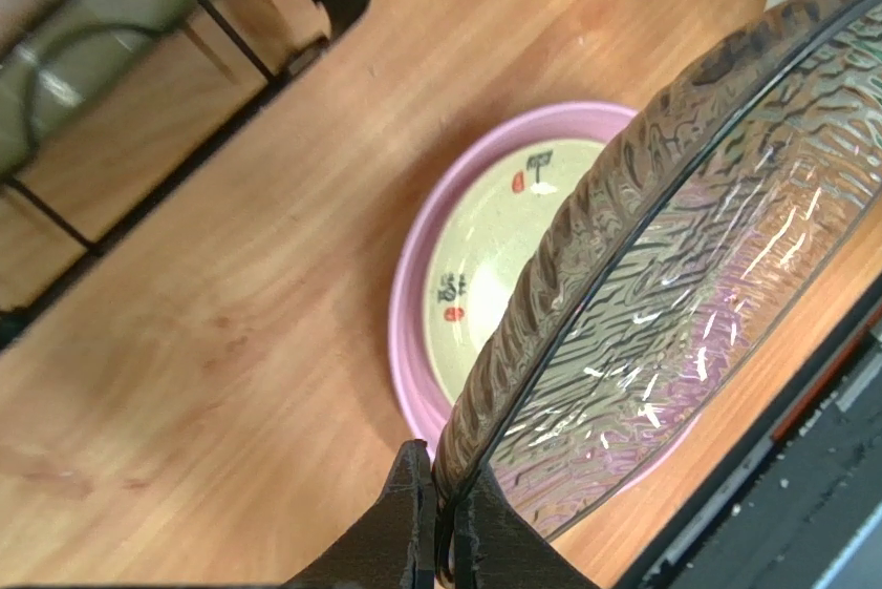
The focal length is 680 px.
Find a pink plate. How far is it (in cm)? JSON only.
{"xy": [411, 293], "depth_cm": 29.9}
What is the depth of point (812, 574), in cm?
49.7
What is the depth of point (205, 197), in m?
0.272
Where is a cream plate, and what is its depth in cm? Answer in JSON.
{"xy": [510, 246], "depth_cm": 32.7}
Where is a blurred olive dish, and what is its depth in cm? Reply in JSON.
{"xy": [22, 112], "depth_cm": 21.8}
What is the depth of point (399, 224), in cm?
31.0
